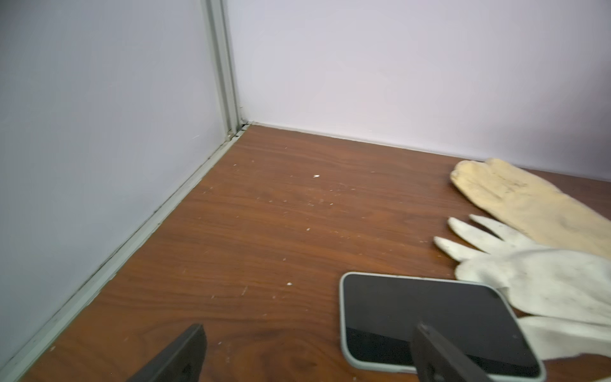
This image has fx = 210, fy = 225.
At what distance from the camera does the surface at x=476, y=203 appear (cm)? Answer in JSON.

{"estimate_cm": 30.0}

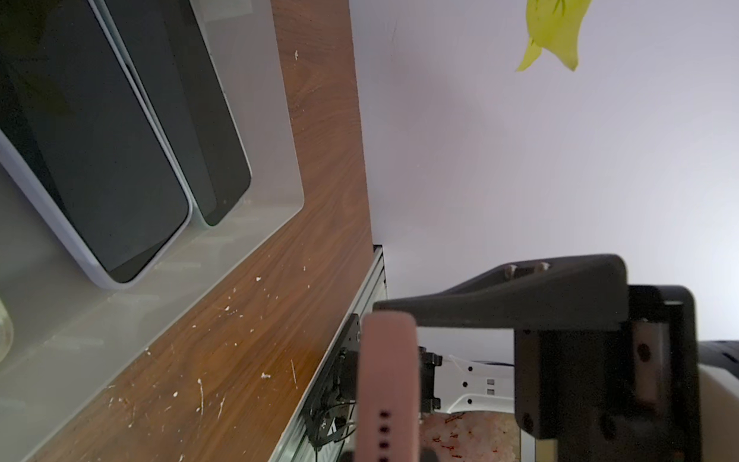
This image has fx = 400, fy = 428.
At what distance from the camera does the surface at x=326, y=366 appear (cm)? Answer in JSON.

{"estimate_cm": 51.8}

